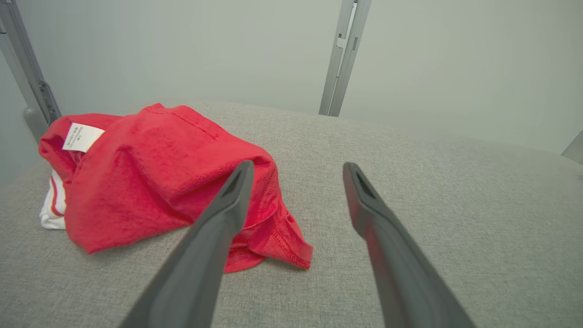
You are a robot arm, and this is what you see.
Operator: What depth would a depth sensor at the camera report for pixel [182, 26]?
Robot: roughly 65.2 cm
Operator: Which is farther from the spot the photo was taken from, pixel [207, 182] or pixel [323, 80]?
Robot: pixel [323, 80]
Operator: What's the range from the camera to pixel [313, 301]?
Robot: roughly 17.1 cm
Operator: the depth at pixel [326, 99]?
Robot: roughly 76.8 cm
